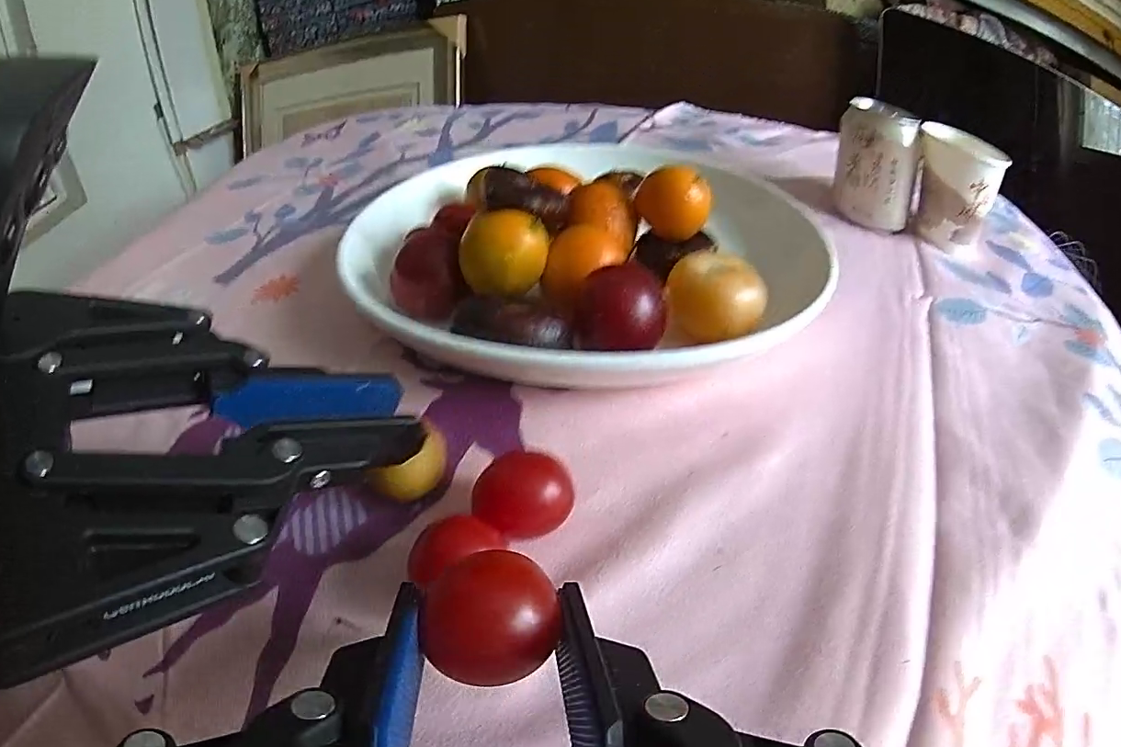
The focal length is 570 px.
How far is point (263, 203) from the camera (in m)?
0.445
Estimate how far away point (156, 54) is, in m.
0.957
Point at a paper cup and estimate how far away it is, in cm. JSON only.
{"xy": [945, 227], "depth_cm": 27.9}
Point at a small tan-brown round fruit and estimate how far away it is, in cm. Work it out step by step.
Pixel: (413, 480)
Edges: (385, 495), (445, 441)
Size in pixels = sqrt((445 - 385)**2 + (495 - 441)**2) = 81 px
Actual size ~ 2.8 cm
Depth = focal length * actual size / size in pixels = 570 * 2.8 / 81 = 19.7 cm
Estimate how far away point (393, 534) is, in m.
0.191
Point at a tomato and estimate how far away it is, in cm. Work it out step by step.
Pixel: (490, 616)
Edges: (421, 618), (560, 618)
Size in pixels = 560 - 421 = 139 px
Actual size ~ 2.8 cm
Depth = focal length * actual size / size in pixels = 570 * 2.8 / 139 = 11.5 cm
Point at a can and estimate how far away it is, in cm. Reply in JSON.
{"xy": [878, 135], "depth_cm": 26.8}
